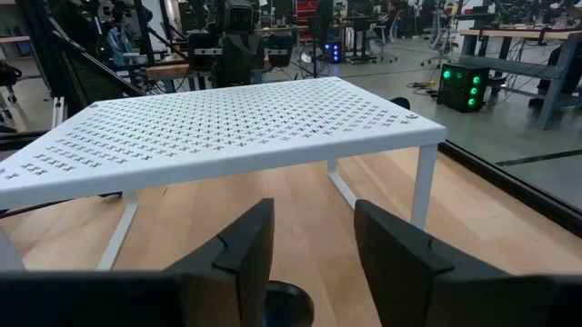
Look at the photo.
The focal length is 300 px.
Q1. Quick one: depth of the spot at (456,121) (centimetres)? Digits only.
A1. 305.6

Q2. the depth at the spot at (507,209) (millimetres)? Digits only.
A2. 367

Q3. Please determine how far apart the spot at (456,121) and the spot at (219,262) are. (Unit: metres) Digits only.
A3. 3.497

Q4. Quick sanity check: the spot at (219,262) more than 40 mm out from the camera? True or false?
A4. True

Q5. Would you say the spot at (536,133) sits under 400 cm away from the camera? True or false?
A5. True

